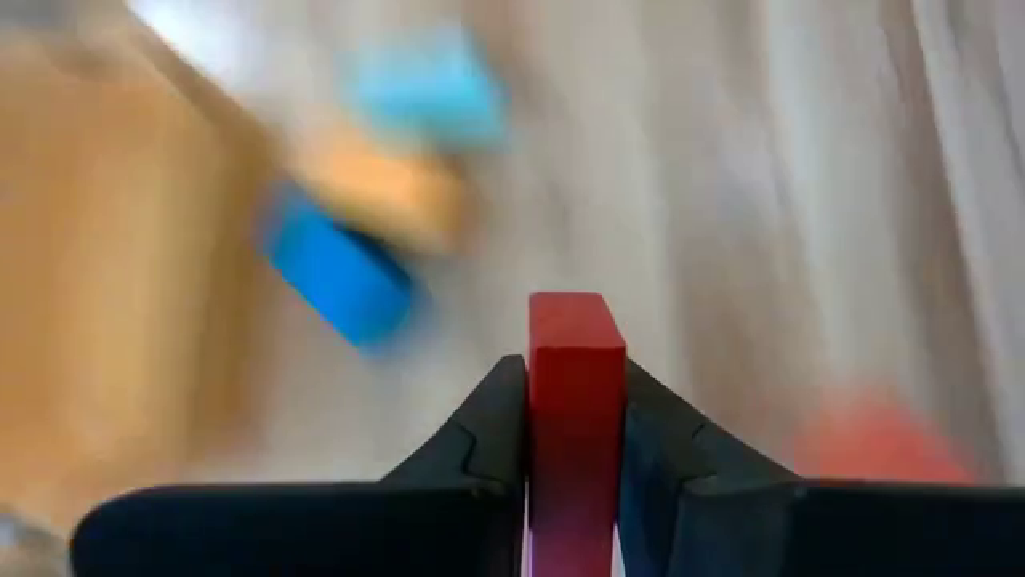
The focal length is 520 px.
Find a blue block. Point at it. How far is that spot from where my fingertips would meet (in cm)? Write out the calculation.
Where the fingertips would meet: at (564, 384), depth ≈ 11.0 cm
Blue block: at (332, 263), depth ≈ 20.3 cm
Forward = object depth − fingertip depth = 20.3 − 11.0 = 9.3 cm
Right of the fingertips ≈ -8.2 cm
Down from the fingertips ≈ -3.1 cm
Straight-line distance = √(forward² + right² + down²) = √(9.3² + (-8.2)² + (-3.1)²) = 12.8 cm
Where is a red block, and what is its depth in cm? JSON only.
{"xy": [578, 347], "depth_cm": 7.6}
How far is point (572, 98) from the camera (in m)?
0.209
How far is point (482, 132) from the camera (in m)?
0.208
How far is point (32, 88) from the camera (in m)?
0.234
